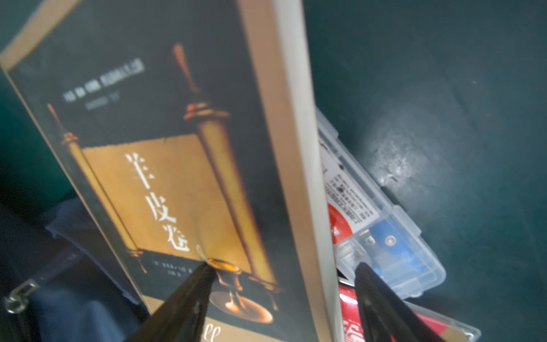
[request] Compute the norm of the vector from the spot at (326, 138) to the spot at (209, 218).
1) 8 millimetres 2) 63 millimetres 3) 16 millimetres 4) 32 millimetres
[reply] 2
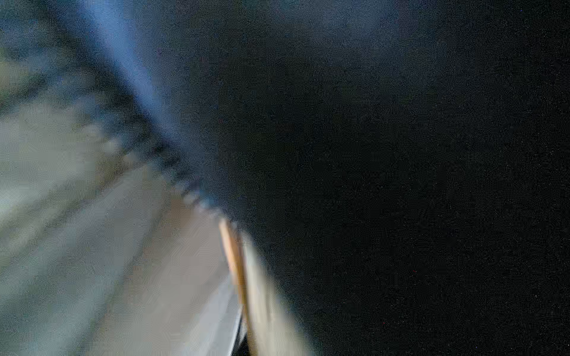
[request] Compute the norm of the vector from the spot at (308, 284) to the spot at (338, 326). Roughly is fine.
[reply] 11 millimetres
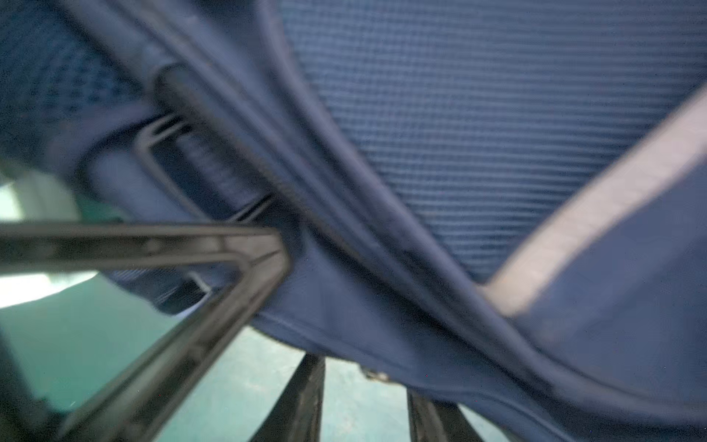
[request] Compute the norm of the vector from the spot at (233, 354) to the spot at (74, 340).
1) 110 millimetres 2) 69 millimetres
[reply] 1
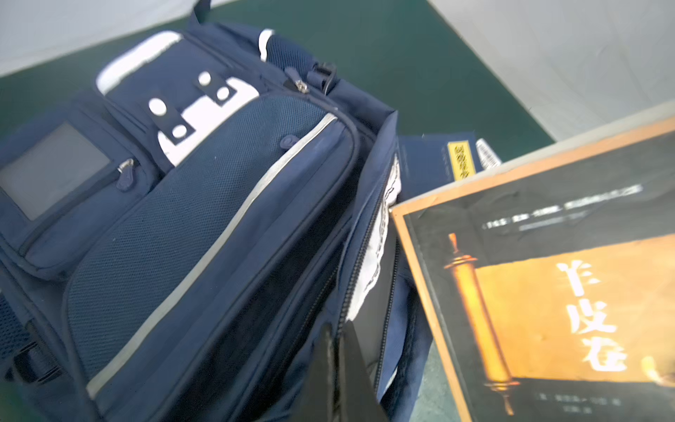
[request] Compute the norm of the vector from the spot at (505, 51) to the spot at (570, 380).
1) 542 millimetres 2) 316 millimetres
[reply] 1
